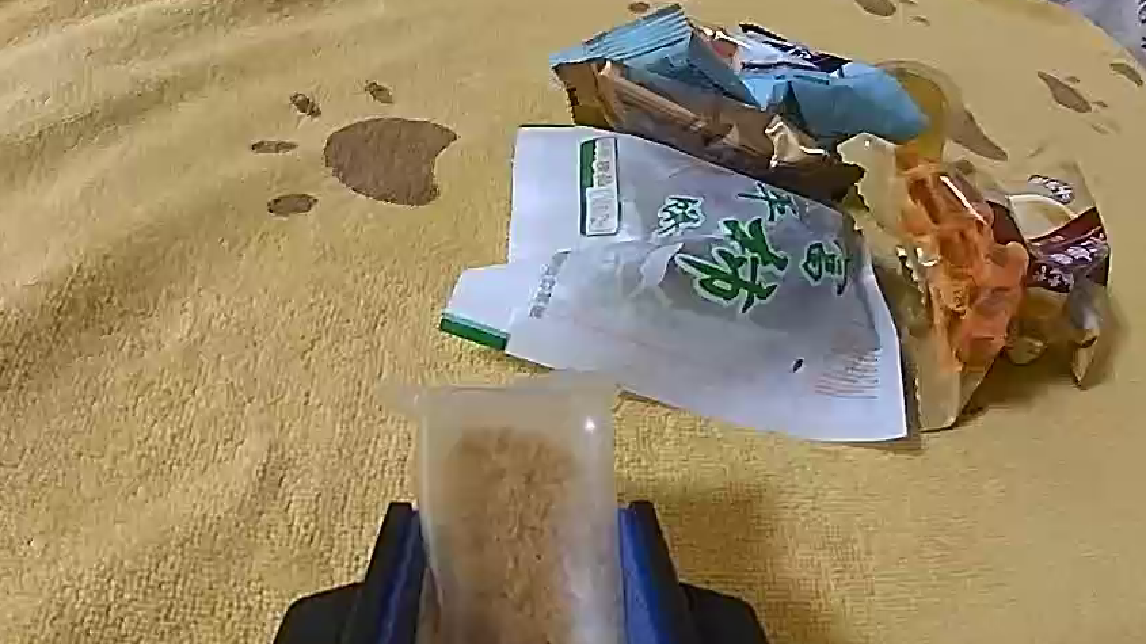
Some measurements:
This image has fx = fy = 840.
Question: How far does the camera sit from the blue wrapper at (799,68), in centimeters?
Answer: 23.2 cm, roughly.

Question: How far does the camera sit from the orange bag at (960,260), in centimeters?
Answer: 19.3 cm, roughly.

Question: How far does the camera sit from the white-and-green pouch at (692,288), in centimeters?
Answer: 18.8 cm, roughly.

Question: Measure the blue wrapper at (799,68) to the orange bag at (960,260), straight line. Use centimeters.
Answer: Around 7.7 cm, point to point.

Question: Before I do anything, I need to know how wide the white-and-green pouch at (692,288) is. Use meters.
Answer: About 0.059 m.

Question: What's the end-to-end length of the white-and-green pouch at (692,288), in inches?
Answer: 4.2 in end to end.

